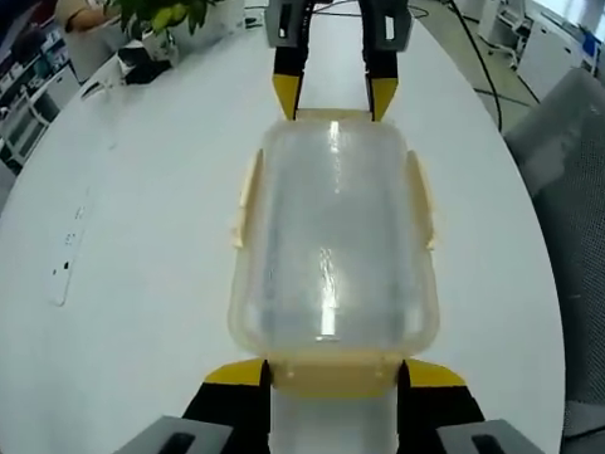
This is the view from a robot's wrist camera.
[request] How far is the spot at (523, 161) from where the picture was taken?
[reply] Roughly 26.3 cm.
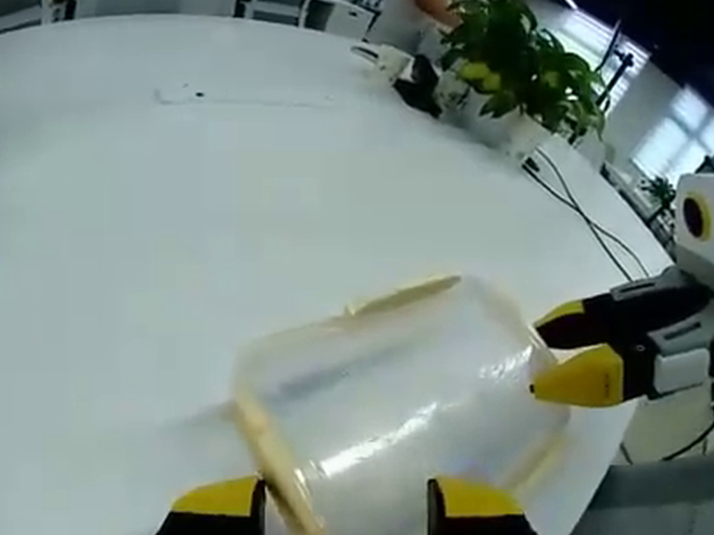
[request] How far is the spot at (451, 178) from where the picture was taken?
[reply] Roughly 50.6 cm.
